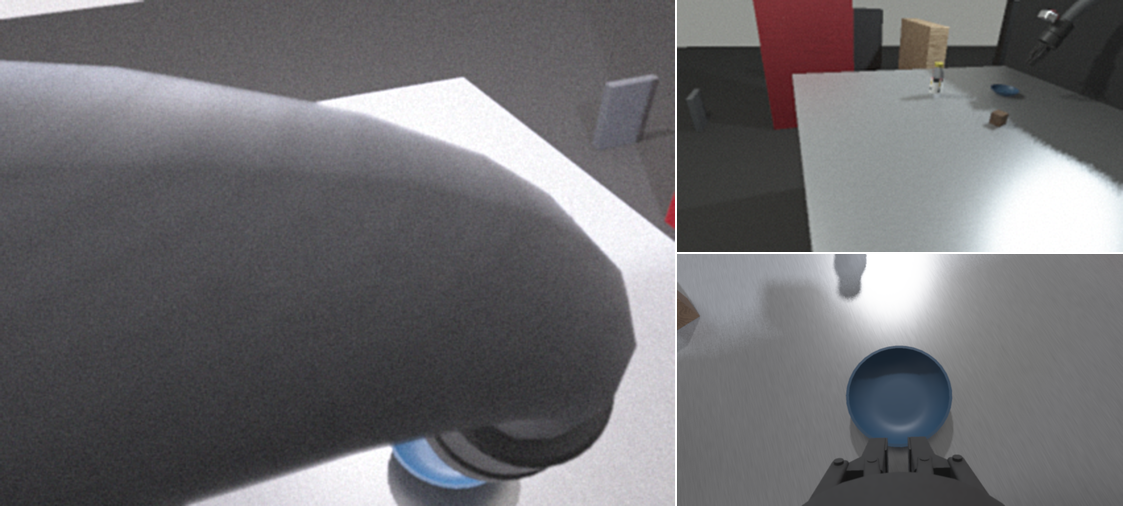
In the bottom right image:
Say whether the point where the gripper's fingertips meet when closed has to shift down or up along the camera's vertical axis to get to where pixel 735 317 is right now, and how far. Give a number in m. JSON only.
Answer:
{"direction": "up", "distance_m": 0.124}

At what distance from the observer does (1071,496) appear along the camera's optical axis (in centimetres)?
25.8

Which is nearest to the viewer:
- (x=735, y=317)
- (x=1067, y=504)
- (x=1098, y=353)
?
(x=1067, y=504)

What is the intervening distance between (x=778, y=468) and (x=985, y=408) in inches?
9.05

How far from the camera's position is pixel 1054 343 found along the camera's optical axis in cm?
31.7

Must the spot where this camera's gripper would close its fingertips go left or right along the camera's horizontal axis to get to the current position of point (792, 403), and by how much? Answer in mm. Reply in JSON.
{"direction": "left", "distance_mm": 120}

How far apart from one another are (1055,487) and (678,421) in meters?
0.407

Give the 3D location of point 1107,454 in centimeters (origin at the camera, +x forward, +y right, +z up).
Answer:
(27.1, 21.6, -7.8)

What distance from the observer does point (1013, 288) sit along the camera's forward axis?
346mm

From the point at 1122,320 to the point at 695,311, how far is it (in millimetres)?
542

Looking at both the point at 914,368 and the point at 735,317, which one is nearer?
the point at 914,368

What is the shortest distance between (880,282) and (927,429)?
211 mm

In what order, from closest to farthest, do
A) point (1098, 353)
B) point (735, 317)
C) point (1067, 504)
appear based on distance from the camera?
point (1067, 504)
point (1098, 353)
point (735, 317)

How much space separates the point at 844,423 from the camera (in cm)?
28.6

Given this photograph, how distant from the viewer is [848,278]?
1.165 ft

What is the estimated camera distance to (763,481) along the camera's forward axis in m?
0.266

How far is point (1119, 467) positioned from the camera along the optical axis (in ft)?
0.874

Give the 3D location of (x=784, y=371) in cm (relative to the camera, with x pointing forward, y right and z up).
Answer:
(30.8, -13.7, 1.0)

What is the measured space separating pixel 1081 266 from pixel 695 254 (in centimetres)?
54.5

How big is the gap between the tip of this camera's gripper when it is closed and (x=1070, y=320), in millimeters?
302

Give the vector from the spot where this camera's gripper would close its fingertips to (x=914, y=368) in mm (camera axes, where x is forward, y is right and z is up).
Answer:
(146, 18, 57)

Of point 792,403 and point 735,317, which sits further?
point 735,317

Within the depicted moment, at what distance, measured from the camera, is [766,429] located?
0.284 meters

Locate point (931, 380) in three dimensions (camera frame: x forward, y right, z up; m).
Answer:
(0.292, 0.036, 0.000)

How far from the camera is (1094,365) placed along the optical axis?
0.306m

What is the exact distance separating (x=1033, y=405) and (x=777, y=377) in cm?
29.6
